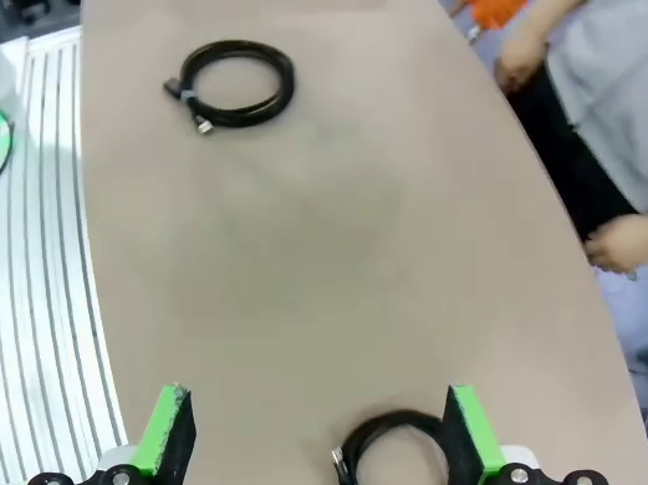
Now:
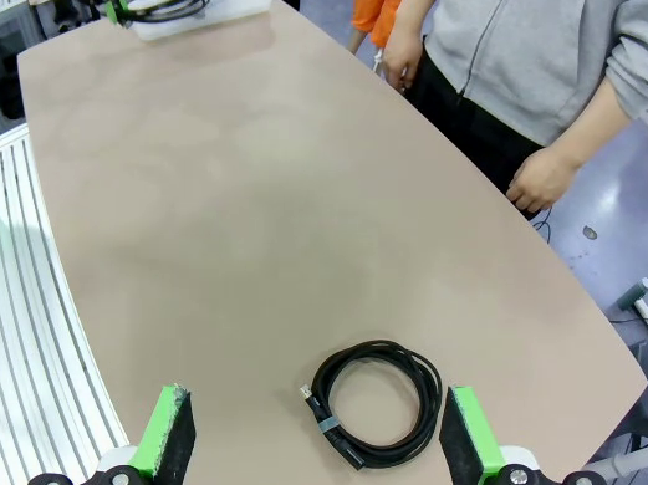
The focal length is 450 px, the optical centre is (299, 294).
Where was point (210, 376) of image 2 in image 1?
[237, 408]
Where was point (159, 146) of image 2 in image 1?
[229, 102]
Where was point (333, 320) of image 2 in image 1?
[385, 373]
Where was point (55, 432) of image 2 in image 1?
[51, 397]
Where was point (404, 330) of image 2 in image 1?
hidden
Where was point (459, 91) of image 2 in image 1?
[572, 123]
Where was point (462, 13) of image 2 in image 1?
[603, 44]
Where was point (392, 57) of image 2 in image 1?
[508, 56]
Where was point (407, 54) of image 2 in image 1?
[526, 58]
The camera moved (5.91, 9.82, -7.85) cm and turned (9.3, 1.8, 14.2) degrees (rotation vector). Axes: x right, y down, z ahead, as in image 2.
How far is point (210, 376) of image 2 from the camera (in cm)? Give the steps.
Same point in image 1: (237, 408)
Lens distortion: small
With the camera's turn undone = (237, 408) rotated by (-9.3, -1.8, -14.2) degrees = (260, 504)
Shift in y = 504 - 376 = 128 px
Pixels from centre = 504 - 294 = 210 px
Depth = (focal length * move down - pixels from centre * move ahead) / shift = (450 * 9.82 - 210 * (-7.85)) / 128 = (4419 - (-1648.5)) / 128 = 6067.5 / 128 = 47.4 cm
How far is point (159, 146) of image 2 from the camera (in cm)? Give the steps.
Same point in image 1: (229, 102)
Lens distortion: too large to triangulate
Depth ~ 62.3 cm
